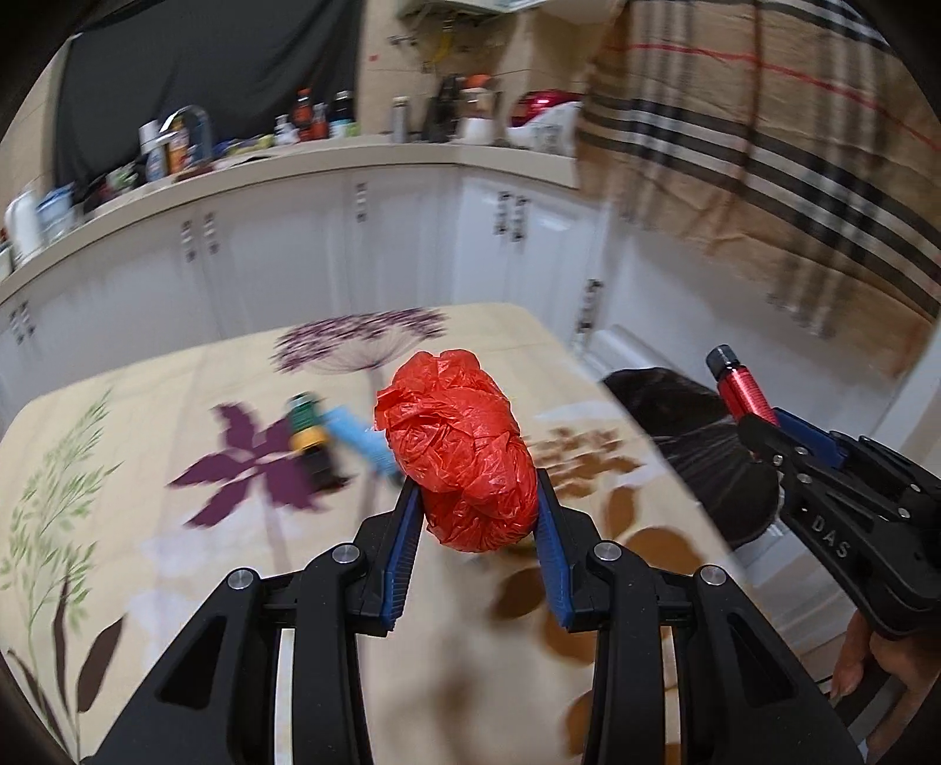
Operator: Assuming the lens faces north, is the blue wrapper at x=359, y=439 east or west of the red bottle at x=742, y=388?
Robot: west
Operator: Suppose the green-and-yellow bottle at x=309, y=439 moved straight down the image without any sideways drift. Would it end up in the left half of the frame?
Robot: yes
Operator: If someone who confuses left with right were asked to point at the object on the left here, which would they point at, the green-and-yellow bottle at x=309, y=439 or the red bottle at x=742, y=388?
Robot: the red bottle
